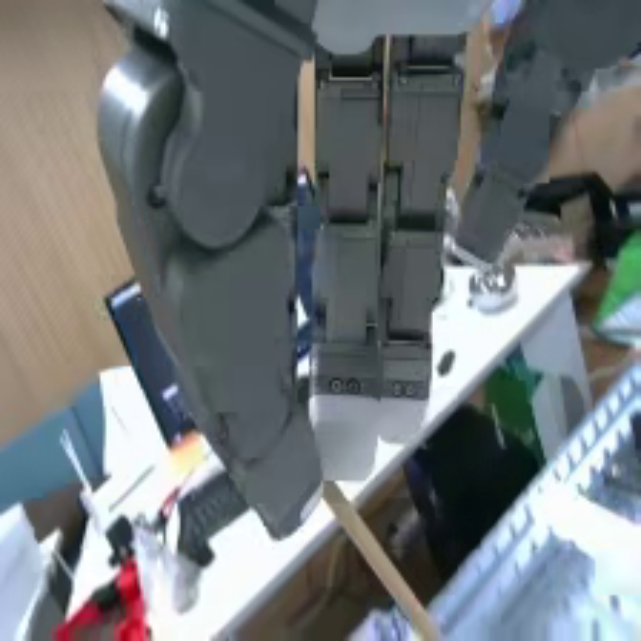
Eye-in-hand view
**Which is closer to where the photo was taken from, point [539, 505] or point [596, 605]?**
point [596, 605]

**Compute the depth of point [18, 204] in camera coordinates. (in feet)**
7.1 feet

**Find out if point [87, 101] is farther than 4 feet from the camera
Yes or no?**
yes

